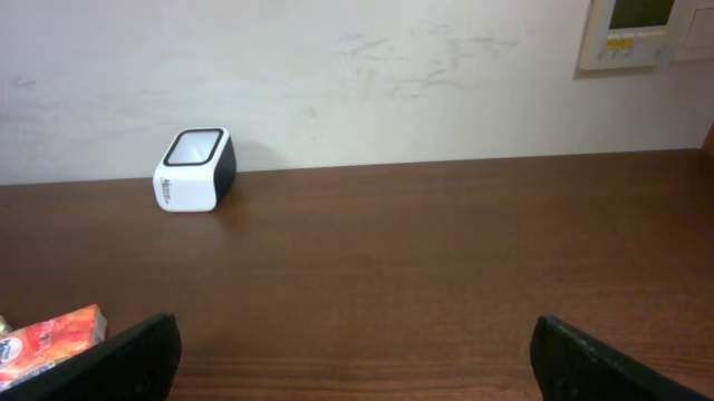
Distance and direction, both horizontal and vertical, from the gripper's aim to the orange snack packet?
left: 9.9 inches, then down: 6.0 inches
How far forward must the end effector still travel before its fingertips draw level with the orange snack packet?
about 5.4 inches
